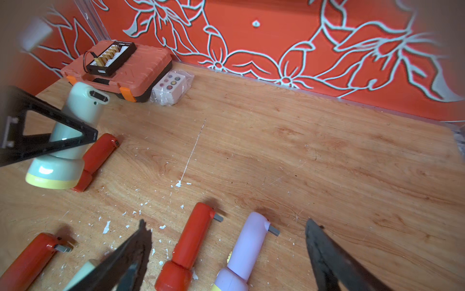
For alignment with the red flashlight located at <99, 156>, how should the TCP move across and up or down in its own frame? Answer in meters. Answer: 0.279 left, 0.095 down
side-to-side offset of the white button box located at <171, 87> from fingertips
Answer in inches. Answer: 6.3 left
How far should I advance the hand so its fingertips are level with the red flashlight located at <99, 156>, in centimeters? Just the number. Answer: 23.7
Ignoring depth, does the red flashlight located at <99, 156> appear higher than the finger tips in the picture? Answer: yes
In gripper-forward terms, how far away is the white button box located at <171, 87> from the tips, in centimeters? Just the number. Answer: 40.6
